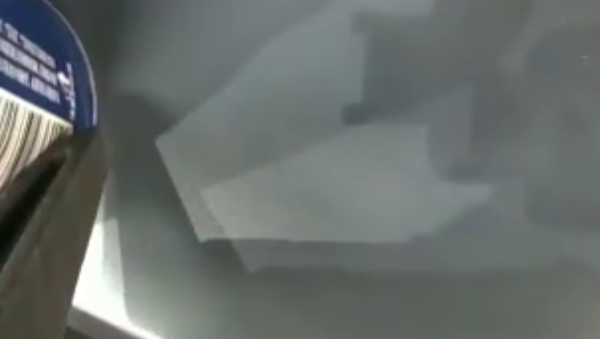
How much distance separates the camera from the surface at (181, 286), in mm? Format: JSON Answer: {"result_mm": 146}
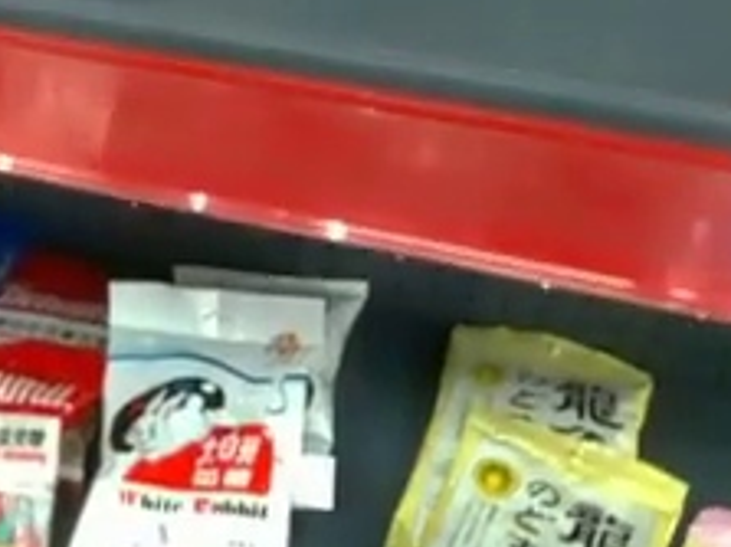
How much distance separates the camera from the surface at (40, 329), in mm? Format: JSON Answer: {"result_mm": 719}
